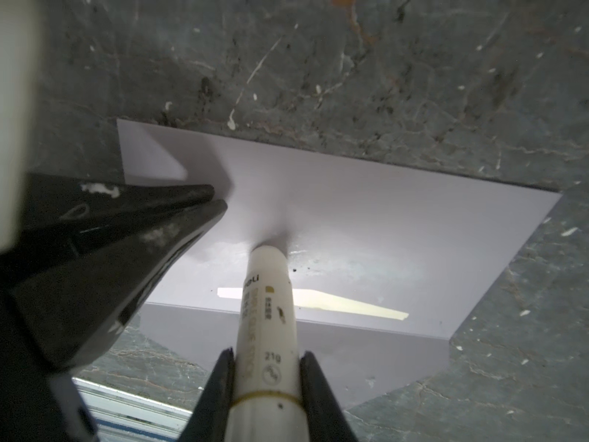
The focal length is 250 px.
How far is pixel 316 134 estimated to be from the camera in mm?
116

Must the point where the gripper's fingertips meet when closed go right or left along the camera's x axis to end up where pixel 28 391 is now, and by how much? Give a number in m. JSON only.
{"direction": "left", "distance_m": 0.051}

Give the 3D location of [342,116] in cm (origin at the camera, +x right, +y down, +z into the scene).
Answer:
(2.1, -4.4, 11.3)

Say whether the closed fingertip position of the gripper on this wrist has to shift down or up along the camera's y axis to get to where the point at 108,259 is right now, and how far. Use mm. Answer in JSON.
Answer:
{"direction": "up", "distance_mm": 39}

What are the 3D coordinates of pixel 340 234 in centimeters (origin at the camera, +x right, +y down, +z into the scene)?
(2.5, 0.7, 14.2)

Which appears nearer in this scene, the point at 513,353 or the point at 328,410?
the point at 328,410

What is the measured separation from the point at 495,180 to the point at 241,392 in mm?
147

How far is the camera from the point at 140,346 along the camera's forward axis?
7.13 inches

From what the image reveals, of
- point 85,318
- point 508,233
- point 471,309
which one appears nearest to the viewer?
point 85,318

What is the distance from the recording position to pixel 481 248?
0.15 m

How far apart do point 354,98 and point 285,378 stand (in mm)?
105

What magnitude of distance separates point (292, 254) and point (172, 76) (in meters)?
0.10

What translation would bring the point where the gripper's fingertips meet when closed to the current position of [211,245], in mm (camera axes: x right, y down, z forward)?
(-38, -37, 46)

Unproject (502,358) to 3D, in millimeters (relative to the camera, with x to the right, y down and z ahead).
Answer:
(161, 100, 211)

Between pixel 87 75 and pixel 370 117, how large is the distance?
122 mm

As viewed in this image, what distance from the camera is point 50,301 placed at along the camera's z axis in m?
0.06

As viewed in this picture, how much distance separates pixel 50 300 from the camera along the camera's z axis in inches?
2.34

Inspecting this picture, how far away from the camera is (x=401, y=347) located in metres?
0.19

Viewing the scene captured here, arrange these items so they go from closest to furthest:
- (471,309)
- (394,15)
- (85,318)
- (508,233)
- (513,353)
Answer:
(85,318) → (394,15) → (508,233) → (471,309) → (513,353)

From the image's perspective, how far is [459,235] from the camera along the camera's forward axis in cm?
14.9

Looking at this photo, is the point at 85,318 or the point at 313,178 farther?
the point at 313,178

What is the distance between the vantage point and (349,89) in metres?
0.11

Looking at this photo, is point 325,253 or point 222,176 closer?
point 222,176

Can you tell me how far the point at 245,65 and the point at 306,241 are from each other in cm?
8.7

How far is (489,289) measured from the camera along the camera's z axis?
17.2 cm

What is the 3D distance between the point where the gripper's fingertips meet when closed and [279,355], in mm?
13

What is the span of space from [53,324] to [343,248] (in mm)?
127
